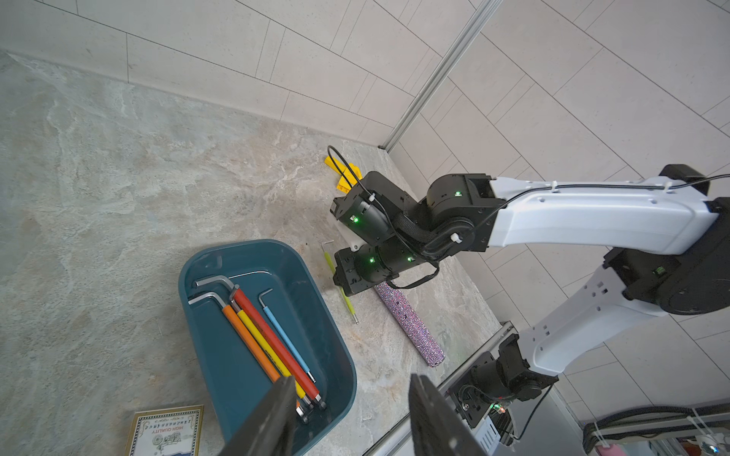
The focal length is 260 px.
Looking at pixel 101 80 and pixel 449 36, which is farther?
pixel 449 36

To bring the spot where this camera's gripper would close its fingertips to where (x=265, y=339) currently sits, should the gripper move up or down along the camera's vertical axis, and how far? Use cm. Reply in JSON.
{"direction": "down", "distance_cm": 8.1}

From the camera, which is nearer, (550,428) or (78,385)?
(78,385)

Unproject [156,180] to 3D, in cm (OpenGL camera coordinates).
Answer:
(-30.8, 8.1, -39.3)

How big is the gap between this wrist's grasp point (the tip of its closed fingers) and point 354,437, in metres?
0.321

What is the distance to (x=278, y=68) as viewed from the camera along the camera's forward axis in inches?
23.56

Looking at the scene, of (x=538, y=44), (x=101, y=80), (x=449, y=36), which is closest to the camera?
(x=101, y=80)

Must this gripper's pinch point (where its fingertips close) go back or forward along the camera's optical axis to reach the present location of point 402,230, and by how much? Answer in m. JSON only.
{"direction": "forward", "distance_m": 0.204}

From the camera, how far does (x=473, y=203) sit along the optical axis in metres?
0.261

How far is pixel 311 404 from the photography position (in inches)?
13.25

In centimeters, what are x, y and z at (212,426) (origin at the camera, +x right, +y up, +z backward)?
(-15.4, -19.0, -27.3)

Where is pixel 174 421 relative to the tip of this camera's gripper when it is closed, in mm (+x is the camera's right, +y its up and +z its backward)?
(-176, -118, -152)

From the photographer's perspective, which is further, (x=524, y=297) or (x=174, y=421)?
(x=524, y=297)

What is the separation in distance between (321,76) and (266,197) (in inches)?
14.57

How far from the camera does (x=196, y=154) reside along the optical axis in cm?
46.0

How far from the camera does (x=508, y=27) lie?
0.680m

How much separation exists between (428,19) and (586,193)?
2.145 feet

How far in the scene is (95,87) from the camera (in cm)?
42.8

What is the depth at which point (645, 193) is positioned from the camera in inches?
9.42

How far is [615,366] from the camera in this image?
0.577m

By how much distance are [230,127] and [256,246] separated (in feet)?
1.044

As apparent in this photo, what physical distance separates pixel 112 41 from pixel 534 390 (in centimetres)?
91.5

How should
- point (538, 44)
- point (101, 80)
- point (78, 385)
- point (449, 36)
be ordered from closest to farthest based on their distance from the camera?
point (78, 385) → point (101, 80) → point (538, 44) → point (449, 36)

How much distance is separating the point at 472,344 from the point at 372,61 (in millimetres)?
721

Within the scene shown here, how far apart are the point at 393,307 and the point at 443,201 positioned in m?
0.262

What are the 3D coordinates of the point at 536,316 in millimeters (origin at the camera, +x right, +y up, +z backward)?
(467, -193, -660)

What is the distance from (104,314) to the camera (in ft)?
0.909
